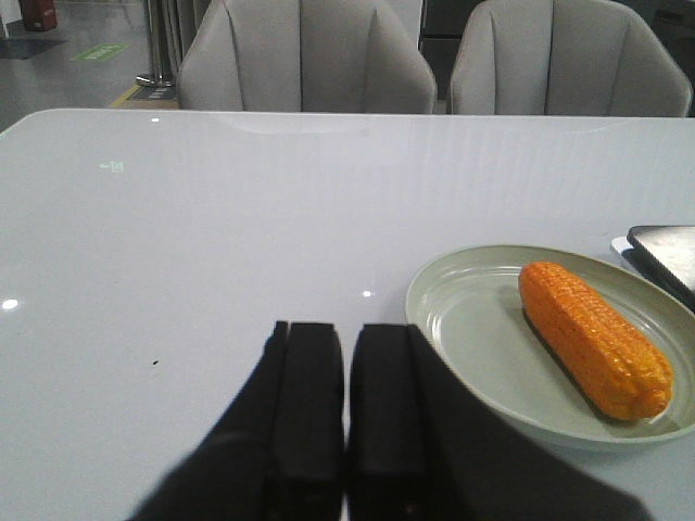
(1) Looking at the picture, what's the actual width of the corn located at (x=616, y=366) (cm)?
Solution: 4.5
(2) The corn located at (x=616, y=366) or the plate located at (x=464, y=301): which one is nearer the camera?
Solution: corn
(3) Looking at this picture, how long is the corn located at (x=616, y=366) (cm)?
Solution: 12.3
